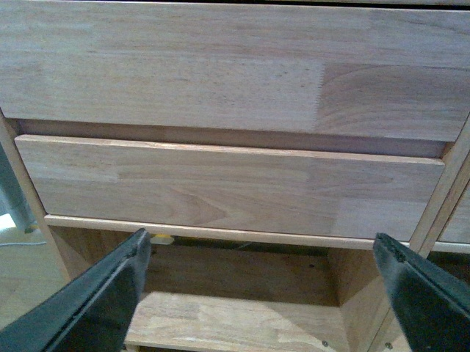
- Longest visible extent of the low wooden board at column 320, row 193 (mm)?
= 544
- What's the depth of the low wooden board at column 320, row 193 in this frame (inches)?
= 15.2
